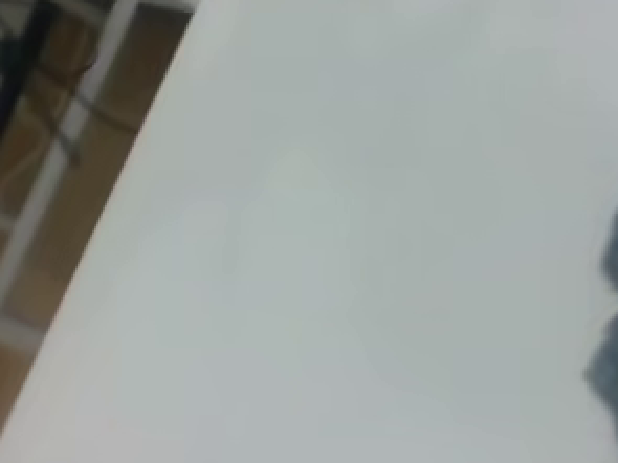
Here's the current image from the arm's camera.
**depth from camera for the spot at (28, 248)
Answer in metres.**
Approx. 1.782 m

**What's the camera depth reading for the spot at (543, 311)? Answer in metres.**
Approx. 0.413 m

**I want to know how far the spot at (162, 447) is from the camera. Answer in metres.**
Approx. 0.571 m

**How far is the spot at (357, 164) away from the spot at (277, 195)? Answer in metres.**
Approx. 0.054 m

**In the actual world, the spot at (59, 149) is how far from the spot at (543, 311)? Answer in metres.**
Approx. 1.388 m

**What's the z-distance of the spot at (357, 164) from the camera? Answer in metres.**
Approx. 0.525 m

